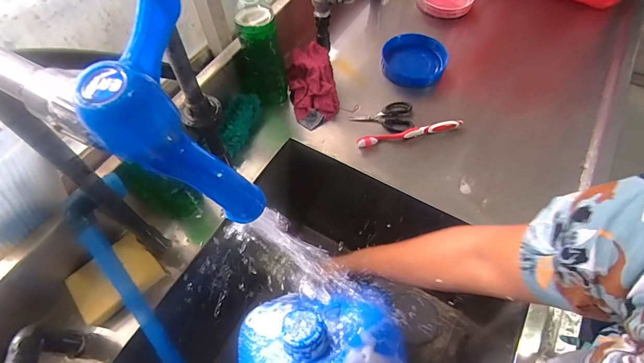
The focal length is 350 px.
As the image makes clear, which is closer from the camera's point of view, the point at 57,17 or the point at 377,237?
the point at 57,17

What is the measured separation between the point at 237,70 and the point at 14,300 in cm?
42.9

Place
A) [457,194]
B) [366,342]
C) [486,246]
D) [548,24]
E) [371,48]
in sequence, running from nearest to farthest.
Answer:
[366,342]
[486,246]
[457,194]
[548,24]
[371,48]

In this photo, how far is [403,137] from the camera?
0.590 m

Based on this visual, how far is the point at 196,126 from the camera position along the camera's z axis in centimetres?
43.7

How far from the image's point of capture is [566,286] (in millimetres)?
294

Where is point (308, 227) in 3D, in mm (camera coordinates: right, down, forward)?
(-33, 115, 875)

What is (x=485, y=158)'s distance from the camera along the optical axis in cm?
58.7

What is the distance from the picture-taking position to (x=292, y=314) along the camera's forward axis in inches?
12.27

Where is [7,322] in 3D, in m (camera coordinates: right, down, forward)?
(-0.377, 0.168, 0.421)

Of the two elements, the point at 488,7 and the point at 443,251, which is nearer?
the point at 443,251

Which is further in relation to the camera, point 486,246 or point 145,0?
point 486,246

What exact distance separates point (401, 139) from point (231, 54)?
1.016 feet

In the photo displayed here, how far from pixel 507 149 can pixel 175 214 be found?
21.45 inches

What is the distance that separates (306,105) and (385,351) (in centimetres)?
42.5

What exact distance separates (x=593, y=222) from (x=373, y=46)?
722 millimetres

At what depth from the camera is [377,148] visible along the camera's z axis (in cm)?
58.9

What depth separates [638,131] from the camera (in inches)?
64.68

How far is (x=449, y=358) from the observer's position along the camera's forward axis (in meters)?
0.726

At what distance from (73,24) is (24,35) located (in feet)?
0.200

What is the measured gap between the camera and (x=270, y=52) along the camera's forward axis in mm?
554

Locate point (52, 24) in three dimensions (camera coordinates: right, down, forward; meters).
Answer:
(-0.344, -0.201, 0.450)

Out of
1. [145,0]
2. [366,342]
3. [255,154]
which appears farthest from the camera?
[255,154]
